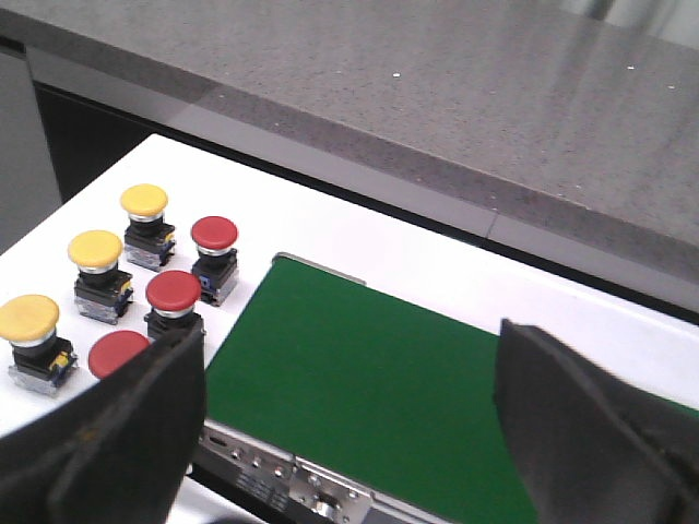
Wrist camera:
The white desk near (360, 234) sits 58.3 centimetres from the camera.
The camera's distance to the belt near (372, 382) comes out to 37.3 centimetres.
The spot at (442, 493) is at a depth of 32.5 centimetres.
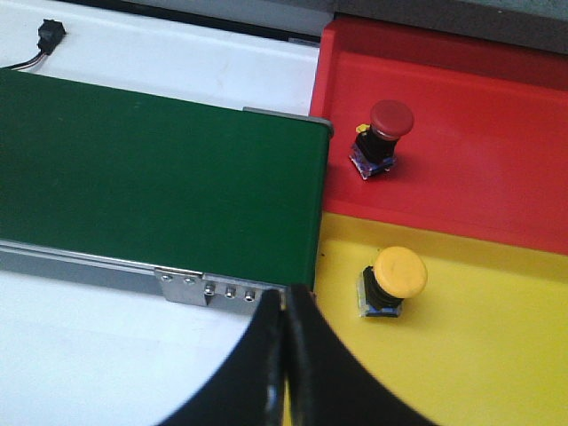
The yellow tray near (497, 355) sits 35.7 centimetres from the camera.
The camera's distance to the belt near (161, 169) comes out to 34.0 centimetres.
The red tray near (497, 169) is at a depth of 45.1 centimetres.
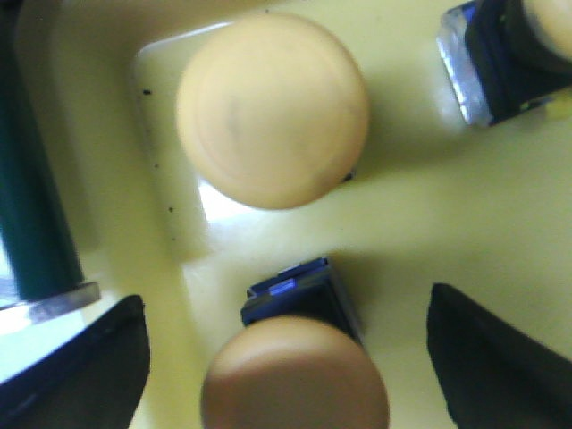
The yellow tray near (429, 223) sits 15.6 centimetres from the camera.
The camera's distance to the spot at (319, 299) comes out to 12.7 centimetres.
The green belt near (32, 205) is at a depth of 10.5 centimetres.
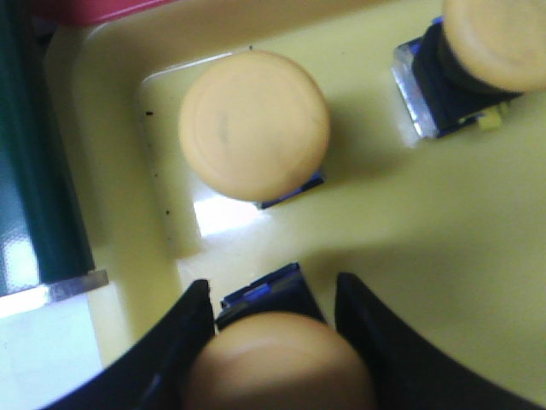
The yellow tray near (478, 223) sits 16.8 centimetres from the camera.
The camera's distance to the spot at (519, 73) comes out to 9.7 centimetres.
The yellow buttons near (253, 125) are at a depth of 10.3 centimetres.
